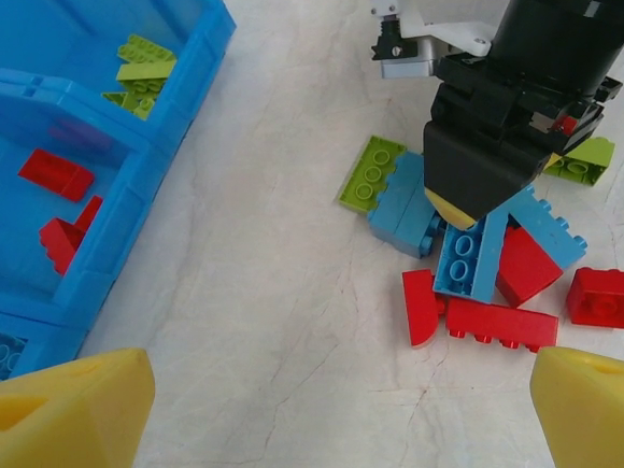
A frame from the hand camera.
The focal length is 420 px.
Input: If someone said the red lego seen at (604, 298) is to the right of the light blue lego seen at (469, 257) in this photo, would they be right?
[A] no [B] yes
Output: [B]
Input: If a strip of tape covers one side edge of the picture far enough to hide the red lego seen at (604, 298) but not the light blue lego seen at (469, 257), which edge is it on: left or right?
[A] right [B] left
Output: [A]
